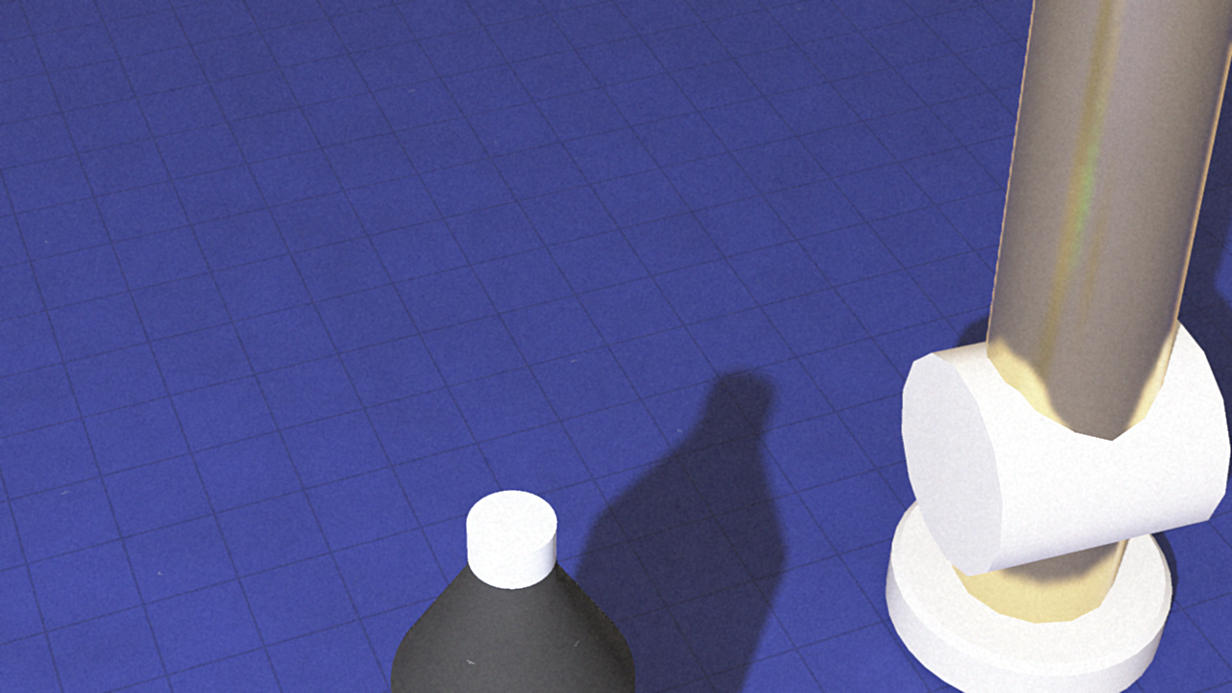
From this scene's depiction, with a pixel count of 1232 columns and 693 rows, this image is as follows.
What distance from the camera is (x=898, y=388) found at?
121.2cm

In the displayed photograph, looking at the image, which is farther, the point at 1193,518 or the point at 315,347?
the point at 315,347

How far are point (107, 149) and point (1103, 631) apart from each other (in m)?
0.721

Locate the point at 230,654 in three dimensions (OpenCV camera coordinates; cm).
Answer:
(-19.5, 15.6, 104.9)

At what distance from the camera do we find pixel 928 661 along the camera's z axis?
1.046m

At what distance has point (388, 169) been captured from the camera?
1359mm

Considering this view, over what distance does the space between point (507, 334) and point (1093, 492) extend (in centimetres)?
40.8

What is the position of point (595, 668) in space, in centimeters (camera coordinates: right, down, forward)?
(-0.7, 11.2, 72.2)

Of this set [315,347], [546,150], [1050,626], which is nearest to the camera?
[1050,626]

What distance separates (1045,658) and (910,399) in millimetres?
142

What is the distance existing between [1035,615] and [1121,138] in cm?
27.9

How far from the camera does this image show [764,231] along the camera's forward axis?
51.97 inches

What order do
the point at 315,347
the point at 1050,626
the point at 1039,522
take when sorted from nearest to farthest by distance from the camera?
the point at 1039,522, the point at 1050,626, the point at 315,347

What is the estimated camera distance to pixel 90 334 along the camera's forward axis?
122.9 centimetres

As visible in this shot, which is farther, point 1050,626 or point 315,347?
point 315,347

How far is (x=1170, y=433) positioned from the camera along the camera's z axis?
0.963 meters

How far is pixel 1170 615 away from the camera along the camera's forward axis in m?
1.085

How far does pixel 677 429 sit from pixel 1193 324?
0.332m

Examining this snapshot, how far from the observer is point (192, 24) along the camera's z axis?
4.863 feet

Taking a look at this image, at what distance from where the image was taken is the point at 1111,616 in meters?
1.037

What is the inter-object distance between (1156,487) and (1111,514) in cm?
2.5

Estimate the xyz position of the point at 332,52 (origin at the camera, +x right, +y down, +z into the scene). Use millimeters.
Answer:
(-199, -207, 1460)

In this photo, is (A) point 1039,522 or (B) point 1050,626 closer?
(A) point 1039,522
